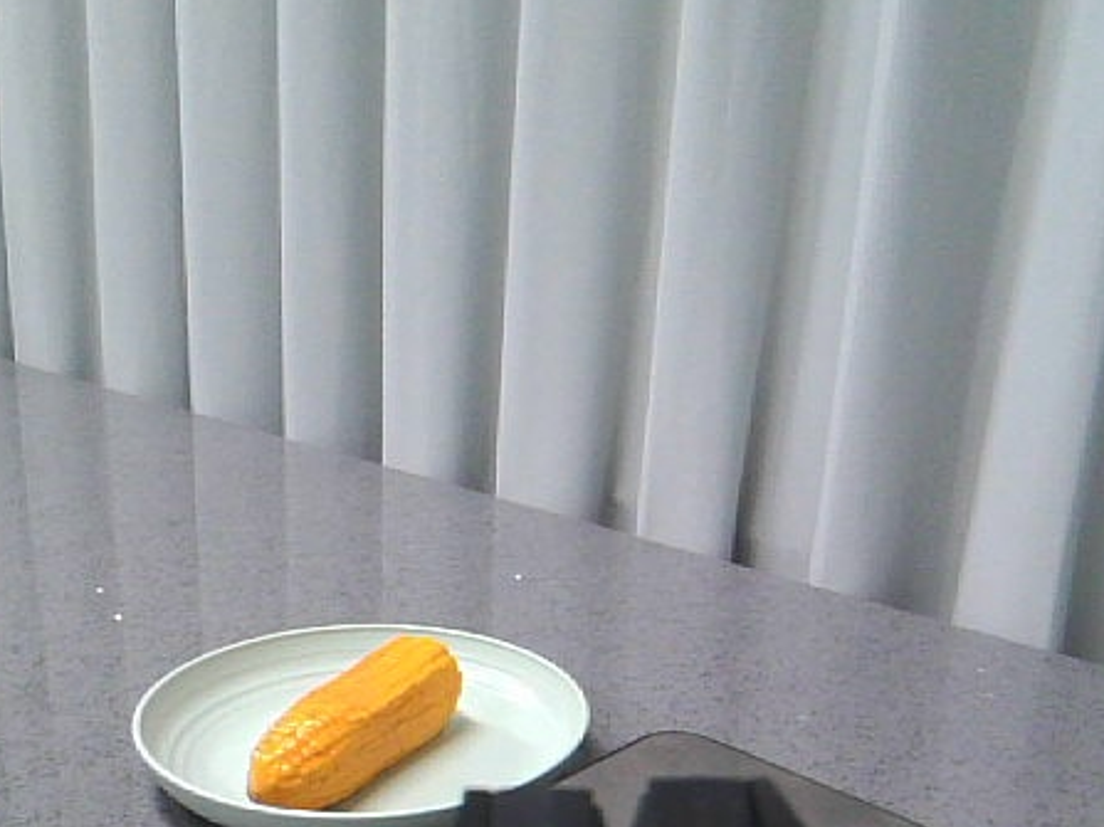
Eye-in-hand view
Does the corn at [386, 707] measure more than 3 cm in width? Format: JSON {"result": true}
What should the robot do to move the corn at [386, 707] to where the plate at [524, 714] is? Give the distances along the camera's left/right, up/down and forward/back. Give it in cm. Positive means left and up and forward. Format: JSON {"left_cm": -5.7, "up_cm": -1.2, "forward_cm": 6.1}
